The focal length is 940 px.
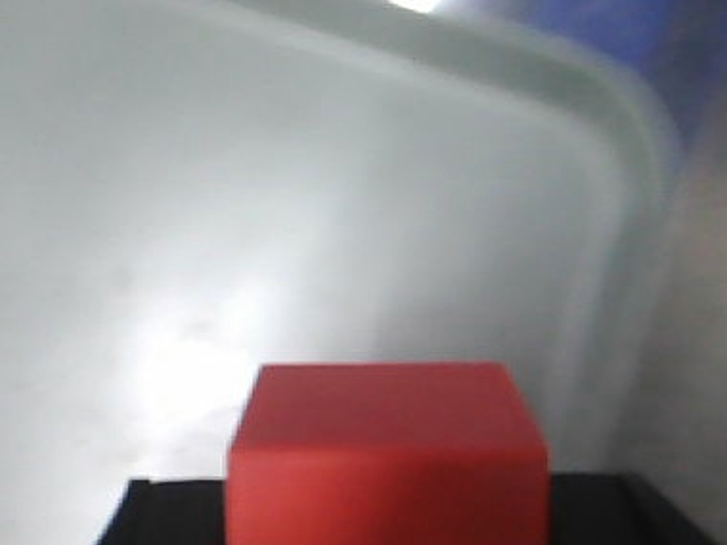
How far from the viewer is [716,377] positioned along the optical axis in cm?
22.2

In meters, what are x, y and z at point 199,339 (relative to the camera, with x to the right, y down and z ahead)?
(-0.039, 0.016, 0.226)

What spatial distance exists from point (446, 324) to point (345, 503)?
0.127 meters

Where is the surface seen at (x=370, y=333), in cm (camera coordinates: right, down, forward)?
(0.2, 1.5, 22.6)

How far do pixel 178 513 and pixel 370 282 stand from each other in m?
0.125

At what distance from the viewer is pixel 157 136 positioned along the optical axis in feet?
0.750

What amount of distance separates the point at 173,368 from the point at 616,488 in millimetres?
134

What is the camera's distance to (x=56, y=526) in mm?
222

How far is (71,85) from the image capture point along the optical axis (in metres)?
0.230

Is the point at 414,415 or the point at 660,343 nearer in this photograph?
the point at 414,415

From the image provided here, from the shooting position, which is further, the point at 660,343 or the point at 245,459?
the point at 660,343

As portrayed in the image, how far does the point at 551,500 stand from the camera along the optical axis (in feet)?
0.364

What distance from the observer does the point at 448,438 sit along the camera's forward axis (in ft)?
0.342

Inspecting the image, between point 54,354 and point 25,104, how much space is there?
0.060 m

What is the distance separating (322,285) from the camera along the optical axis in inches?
8.93

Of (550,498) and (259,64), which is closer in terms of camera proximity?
(550,498)

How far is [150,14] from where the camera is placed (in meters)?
0.229

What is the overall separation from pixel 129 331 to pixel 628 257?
120mm

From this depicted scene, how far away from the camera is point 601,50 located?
232 mm

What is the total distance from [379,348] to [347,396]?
106mm

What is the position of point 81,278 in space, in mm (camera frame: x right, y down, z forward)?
(-67, 1, 227)
